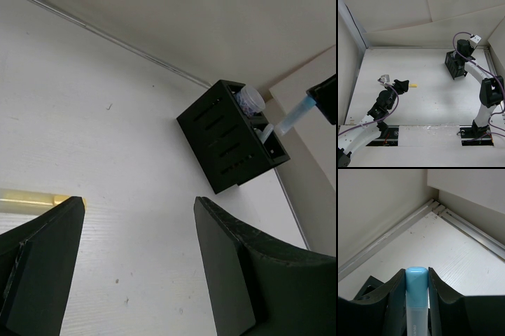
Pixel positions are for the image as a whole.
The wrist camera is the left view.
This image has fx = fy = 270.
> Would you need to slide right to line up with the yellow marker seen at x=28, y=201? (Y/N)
N
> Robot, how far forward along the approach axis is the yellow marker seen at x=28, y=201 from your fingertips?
3.6 inches
